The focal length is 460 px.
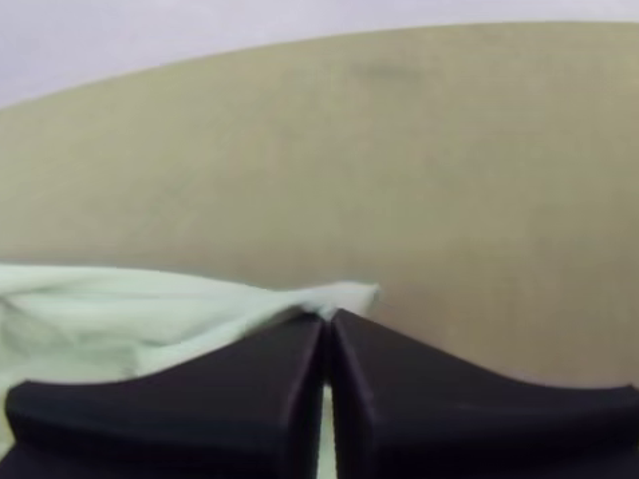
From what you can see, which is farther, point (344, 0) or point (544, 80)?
point (344, 0)

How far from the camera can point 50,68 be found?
370 mm

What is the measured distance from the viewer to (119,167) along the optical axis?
229 mm

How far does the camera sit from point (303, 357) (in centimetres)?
7.1

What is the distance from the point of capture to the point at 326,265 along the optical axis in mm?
185

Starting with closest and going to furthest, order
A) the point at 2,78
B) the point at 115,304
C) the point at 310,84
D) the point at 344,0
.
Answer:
the point at 115,304, the point at 310,84, the point at 344,0, the point at 2,78

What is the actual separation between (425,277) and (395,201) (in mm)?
37

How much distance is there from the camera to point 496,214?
183 mm

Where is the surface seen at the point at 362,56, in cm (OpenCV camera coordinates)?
(2.4, -10.2, 24.3)

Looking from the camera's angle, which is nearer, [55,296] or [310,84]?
[55,296]

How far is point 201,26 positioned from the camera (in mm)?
346

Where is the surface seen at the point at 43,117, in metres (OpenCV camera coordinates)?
(-0.189, -0.079, 0.265)

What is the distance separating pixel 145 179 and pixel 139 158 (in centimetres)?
1.7

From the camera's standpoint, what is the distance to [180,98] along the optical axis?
24.8 centimetres

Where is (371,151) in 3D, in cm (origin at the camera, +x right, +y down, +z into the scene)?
(2.4, -4.0, 20.9)

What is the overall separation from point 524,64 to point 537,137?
2.12 inches

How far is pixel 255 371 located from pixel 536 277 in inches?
5.54

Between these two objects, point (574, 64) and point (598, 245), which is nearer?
point (598, 245)

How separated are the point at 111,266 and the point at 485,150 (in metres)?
0.18

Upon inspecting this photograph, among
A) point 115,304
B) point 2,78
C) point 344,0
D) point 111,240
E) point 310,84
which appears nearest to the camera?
point 115,304

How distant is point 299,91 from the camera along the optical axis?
0.24 meters

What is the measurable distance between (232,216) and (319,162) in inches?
1.84

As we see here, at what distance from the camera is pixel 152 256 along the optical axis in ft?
0.65
